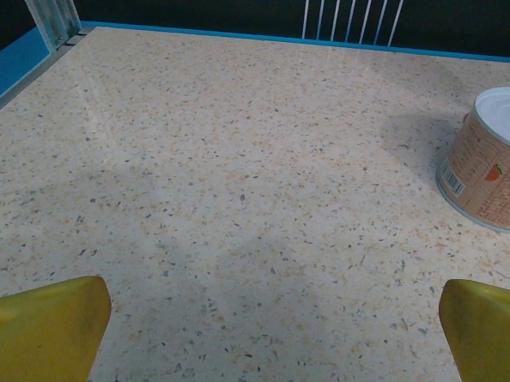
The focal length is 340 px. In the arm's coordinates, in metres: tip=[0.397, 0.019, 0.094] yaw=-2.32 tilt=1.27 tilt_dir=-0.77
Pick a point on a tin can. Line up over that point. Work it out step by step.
Tin can: at (500, 172)
Spot straight below the gripper: below the image
Offset right in the image: about 0.137 m
Offset up in the image: about 0.100 m
Image right, in the arm's axes = (cos(yaw), sin(yaw)) = (cos(-2.32), sin(-2.32)) = (-0.681, -0.732)
Image up, in the arm's axes = (-sin(yaw), cos(yaw)) = (0.732, -0.681)
Move = offset right * image right + offset up * image up = 0.137 * (-0.681, -0.732) + 0.100 * (0.732, -0.681) = (-0.020, -0.168) m
Goal = tip + move = (0.397, 0.019) + (-0.020, -0.168) = (0.377, -0.149) m
Length of the move = sqrt((-0.020)^2 + (-0.168)^2) = 0.169 m
Lined up before moving (within 0.02 m)? 0.169 >= 0.02, so no
